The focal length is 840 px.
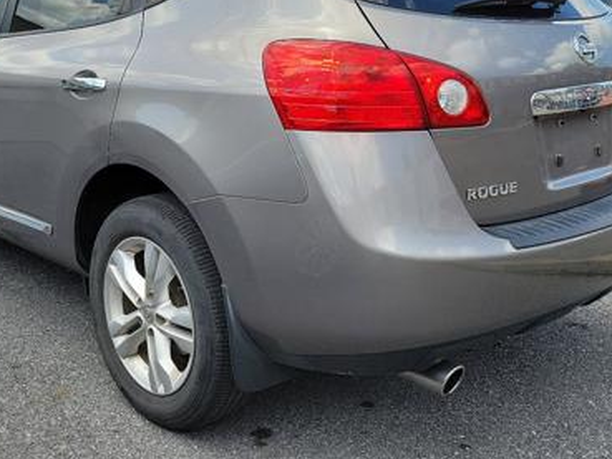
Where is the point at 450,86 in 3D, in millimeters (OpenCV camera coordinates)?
(389, -386, 2278)

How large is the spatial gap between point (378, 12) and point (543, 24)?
622 millimetres

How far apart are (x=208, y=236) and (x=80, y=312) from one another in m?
1.56

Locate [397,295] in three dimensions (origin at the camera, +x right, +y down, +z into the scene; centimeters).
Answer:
(23, 17, 222)

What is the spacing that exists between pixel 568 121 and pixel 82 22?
5.69ft

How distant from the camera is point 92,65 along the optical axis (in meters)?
2.84

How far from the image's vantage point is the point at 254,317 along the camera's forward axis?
2.41 meters

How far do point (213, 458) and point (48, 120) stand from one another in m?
1.35

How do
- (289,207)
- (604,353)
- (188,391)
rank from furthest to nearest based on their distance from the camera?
(604,353)
(188,391)
(289,207)

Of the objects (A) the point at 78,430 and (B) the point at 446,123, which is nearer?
(B) the point at 446,123

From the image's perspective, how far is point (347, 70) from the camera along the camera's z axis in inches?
87.4

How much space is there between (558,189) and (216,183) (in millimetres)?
1035

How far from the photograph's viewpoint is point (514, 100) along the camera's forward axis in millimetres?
2416

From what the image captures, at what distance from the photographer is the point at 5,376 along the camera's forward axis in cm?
315

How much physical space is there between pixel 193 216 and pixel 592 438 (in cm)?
157

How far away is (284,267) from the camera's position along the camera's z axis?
90.7 inches

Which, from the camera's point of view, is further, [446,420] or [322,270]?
[446,420]

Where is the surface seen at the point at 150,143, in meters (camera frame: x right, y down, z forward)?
(-0.49, -0.27, 2.57)

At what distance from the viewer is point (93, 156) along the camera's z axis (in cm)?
283

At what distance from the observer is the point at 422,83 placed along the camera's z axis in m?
2.24

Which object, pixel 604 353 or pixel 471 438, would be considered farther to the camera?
pixel 604 353

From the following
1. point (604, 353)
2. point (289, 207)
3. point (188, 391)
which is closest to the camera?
point (289, 207)

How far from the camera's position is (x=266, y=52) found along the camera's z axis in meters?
2.33
